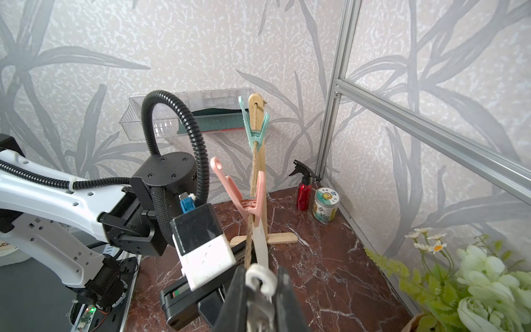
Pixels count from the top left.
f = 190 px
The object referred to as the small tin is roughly 114 mm long.
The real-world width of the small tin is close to 80 mm.
